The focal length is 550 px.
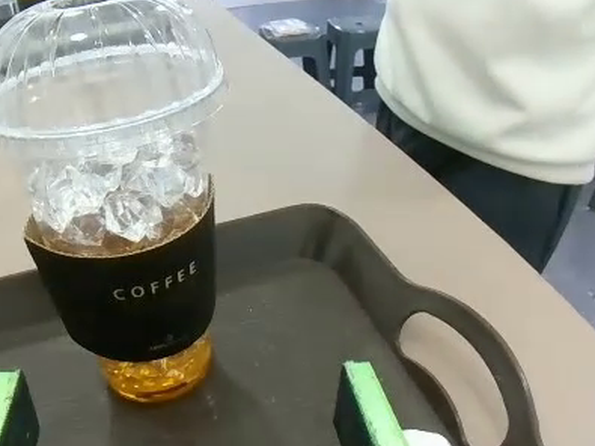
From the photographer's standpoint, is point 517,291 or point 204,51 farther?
point 517,291

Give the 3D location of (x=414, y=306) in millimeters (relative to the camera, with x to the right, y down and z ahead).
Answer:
(60, 42, 271)

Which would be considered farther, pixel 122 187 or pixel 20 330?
pixel 20 330

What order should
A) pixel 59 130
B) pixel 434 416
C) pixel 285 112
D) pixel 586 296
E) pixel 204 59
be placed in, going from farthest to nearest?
1. pixel 586 296
2. pixel 285 112
3. pixel 434 416
4. pixel 204 59
5. pixel 59 130

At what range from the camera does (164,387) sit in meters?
0.244

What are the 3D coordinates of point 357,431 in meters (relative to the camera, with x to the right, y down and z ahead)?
(0.014, 0.044, 0.111)

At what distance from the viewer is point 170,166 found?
180 mm

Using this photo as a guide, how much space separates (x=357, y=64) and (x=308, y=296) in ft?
7.879

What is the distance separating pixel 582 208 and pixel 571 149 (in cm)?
160.8

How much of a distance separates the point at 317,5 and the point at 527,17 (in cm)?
415.2

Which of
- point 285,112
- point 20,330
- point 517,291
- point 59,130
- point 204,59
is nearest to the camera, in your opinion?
point 59,130

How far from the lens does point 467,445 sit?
8.82 inches

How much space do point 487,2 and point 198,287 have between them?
388 millimetres

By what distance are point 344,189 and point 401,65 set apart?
240 mm

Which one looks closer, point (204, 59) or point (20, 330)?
point (204, 59)

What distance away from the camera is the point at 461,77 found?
0.508 meters

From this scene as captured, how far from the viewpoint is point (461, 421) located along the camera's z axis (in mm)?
235

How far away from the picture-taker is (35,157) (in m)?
0.157

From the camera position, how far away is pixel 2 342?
0.277 metres

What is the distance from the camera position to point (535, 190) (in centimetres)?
53.2

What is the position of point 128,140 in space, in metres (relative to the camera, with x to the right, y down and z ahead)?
(-0.051, -0.025, 0.160)

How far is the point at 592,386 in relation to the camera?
0.827 ft

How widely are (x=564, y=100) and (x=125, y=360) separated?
0.433 metres
